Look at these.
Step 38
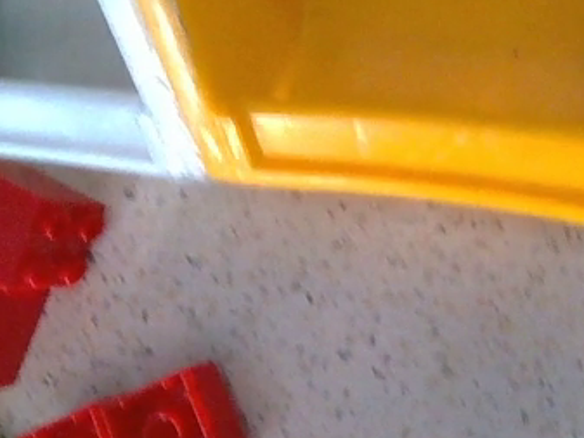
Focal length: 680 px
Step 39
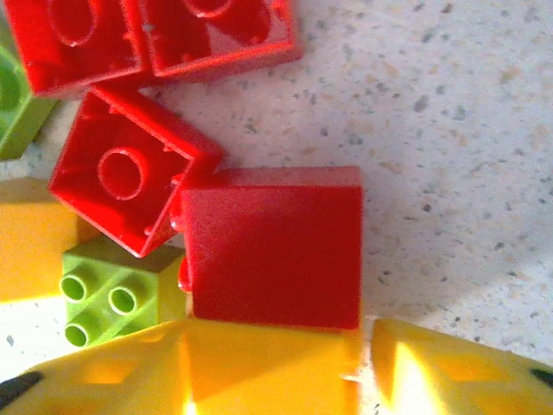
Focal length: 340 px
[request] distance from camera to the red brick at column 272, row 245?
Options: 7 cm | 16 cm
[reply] 7 cm
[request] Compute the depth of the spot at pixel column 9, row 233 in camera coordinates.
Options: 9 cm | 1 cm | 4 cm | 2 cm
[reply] 9 cm
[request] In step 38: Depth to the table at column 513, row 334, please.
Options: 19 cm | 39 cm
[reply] 19 cm
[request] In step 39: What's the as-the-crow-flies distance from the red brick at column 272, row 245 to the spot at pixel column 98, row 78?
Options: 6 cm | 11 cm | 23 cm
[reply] 6 cm
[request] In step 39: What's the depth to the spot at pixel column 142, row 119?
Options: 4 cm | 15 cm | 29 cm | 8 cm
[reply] 8 cm
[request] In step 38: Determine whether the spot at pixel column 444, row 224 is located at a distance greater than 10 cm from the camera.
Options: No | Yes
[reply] Yes
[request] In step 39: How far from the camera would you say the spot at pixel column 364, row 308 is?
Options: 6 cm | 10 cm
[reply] 10 cm
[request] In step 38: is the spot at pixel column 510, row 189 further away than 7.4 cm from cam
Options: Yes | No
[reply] Yes
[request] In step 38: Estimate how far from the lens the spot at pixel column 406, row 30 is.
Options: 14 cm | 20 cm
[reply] 20 cm
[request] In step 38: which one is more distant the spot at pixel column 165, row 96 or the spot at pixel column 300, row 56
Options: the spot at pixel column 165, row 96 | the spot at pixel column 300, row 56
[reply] the spot at pixel column 300, row 56
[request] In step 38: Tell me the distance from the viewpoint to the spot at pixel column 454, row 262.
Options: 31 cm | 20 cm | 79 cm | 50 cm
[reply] 20 cm
